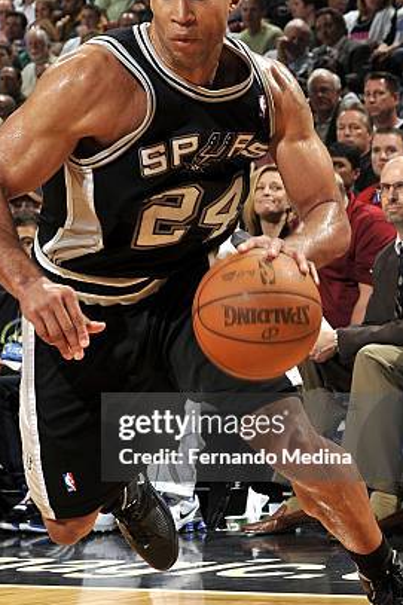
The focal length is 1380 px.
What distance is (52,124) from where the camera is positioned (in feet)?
10.9

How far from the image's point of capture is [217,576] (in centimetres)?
502

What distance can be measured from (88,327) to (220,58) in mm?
999

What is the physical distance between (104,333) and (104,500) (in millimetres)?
480

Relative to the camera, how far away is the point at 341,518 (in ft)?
11.8

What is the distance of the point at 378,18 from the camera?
969 cm

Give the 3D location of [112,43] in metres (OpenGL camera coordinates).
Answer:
(-0.23, 0.66, -3.50)

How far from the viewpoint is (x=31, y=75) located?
12.2m

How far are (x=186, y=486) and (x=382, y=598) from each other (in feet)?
8.81

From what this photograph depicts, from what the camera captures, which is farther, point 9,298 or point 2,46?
point 2,46

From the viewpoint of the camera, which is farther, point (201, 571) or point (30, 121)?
point (201, 571)

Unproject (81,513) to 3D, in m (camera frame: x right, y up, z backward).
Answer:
(-0.33, -0.58, -3.78)

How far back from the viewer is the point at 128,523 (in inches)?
167

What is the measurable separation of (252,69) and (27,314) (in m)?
1.02

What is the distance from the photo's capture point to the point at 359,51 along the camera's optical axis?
940 centimetres

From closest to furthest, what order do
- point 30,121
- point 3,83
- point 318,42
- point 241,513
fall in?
point 30,121 < point 241,513 < point 318,42 < point 3,83

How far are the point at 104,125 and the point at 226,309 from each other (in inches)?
22.2

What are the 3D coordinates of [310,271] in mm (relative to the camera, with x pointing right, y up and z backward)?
(252, 73, -3215)

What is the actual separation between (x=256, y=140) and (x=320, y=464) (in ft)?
2.79

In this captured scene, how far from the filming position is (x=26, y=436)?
377 centimetres

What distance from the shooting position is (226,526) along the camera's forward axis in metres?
6.48

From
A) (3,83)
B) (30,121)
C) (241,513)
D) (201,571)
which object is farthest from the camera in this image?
(3,83)

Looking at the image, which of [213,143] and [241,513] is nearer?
[213,143]
